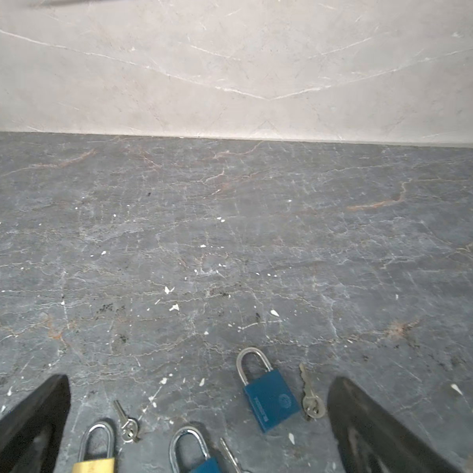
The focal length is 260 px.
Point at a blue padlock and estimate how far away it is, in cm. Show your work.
Location: (266, 399)
Endpoints: (245, 395), (281, 375)
Apparent size = √((281 - 245)² + (395 - 375)²) = 41 px
Actual size ≈ 3.6 cm
Depth = focal length × actual size / apparent size = 260 × 3.6 / 41 = 22.8 cm
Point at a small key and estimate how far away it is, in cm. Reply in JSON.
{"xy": [311, 399], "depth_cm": 23.5}
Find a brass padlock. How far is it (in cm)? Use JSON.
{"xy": [95, 454], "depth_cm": 22.5}
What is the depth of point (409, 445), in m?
0.07
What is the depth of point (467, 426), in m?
0.21
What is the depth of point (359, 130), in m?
0.49
